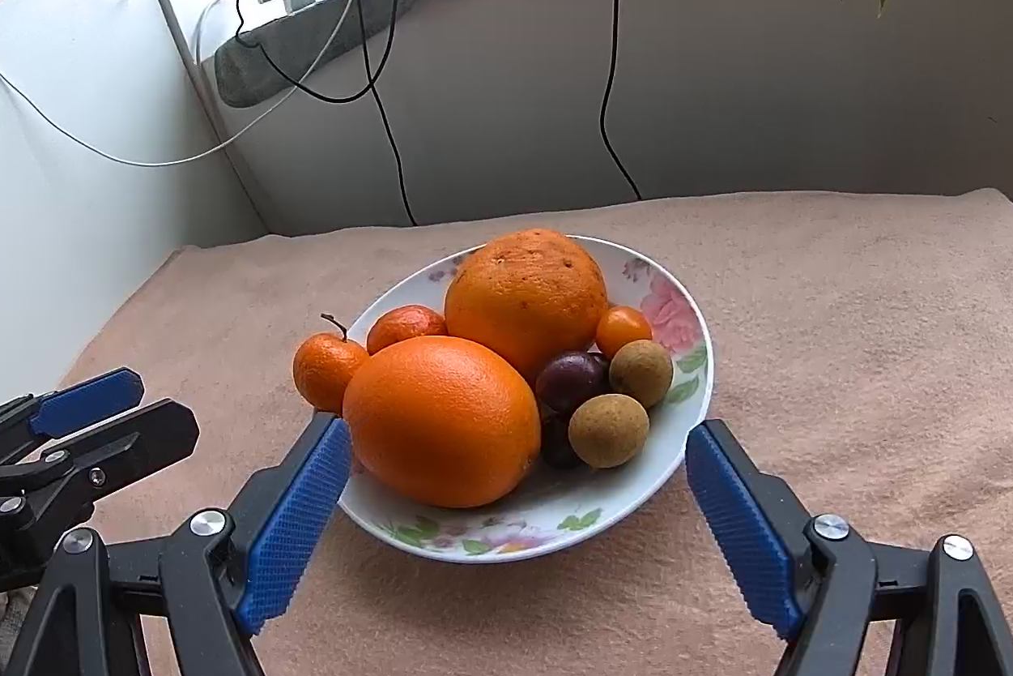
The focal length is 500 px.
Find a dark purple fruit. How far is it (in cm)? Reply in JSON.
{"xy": [572, 379], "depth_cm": 18.0}
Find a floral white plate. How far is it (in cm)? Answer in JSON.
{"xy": [554, 507], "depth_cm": 16.5}
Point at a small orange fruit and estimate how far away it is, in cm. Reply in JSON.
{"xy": [325, 361], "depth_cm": 19.6}
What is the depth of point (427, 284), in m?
0.273
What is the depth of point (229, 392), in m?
0.285
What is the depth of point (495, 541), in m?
0.151
